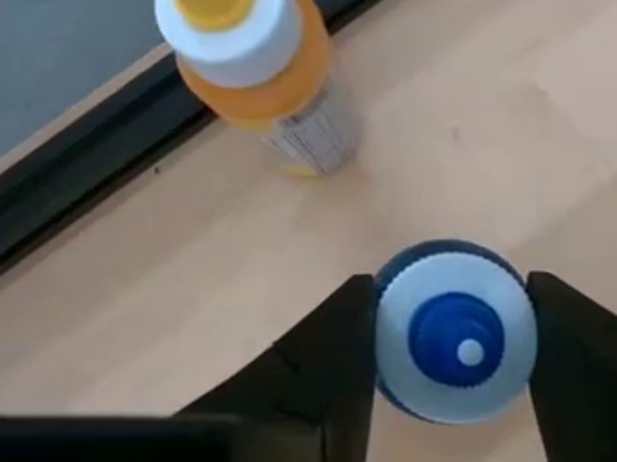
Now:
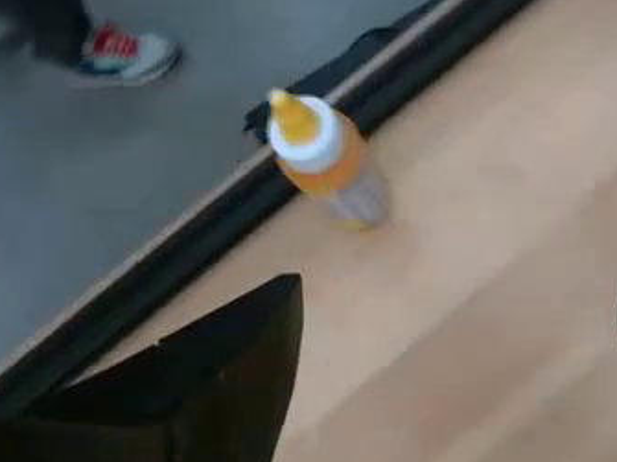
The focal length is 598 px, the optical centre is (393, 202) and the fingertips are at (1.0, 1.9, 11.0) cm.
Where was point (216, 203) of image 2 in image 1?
[76, 127]
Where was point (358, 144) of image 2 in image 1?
[320, 39]
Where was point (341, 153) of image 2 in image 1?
[292, 53]
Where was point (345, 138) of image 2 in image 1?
[299, 26]
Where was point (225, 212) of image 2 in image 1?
[88, 144]
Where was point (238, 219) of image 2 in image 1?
[108, 159]
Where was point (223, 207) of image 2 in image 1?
[87, 135]
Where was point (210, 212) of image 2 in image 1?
[65, 142]
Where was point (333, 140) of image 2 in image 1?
[277, 26]
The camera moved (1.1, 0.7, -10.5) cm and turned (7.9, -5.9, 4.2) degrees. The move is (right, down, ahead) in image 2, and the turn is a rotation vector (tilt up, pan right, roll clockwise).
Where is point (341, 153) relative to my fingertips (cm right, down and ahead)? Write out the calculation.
Same point in image 1: (292, 53)
Lens distortion: small
Corrected for the turn = (292, 53) rotated by (-7.9, 5.9, -4.2) degrees = (349, 145)
Disparity in x = 349 - 341 = 8 px, too small to triangulate
Estimated depth: about 24.1 cm
Right of the camera = (x - centre x) * depth / focal length = (341 - 393) * 24.1 / 598 = -2.1 cm
Down from the camera = (y - centre y) * depth / focal length = (153 - 202) * 24.1 / 598 = -2.0 cm
Offset = (right, down, depth) - fingertips = (-2.1, -2.0, 24.1) - (1.0, 1.9, 11.0) = (-3.1, -3.9, 13.1) cm
Between the fingers? no
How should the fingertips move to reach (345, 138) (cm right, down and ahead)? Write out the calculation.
Same point in image 1: (299, 26)
Lens distortion: small
Corrected for the turn = (299, 26) rotated by (-7.9, 5.9, -4.2) degrees = (354, 119)
Disparity in y = 119 - 138 = -19 px
Pixels from centre = 119 - 202 = -83 px
Depth = (focal length * move down - pixels from centre * move ahead) / disparity = (598 * 0.7 - (-83) * (-10.5)) / (-19) = (418.6 - 871.5) / (-19) = -452.9 / (-19) = 23.8 cm
Right of the camera = (x - centre x) * depth / focal length = (345 - 393) * 23.8 / 598 = -1.9 cm
Down from the camera = (y - centre y) * depth / focal length = (138 - 202) * 23.8 / 598 = -2.5 cm
Offset = (right, down, depth) - fingertips = (-1.9, -2.5, 23.8) - (1.0, 1.9, 11.0) = (-2.9, -4.4, 12.8) cm
Between the fingers? no
